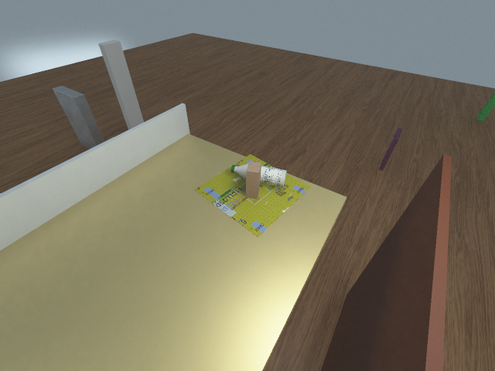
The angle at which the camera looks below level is 43°.
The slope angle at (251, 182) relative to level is 90°.
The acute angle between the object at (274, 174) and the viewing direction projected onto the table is 75°.
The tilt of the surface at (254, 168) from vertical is 88°.
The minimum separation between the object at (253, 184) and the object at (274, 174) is 0.6 inches.
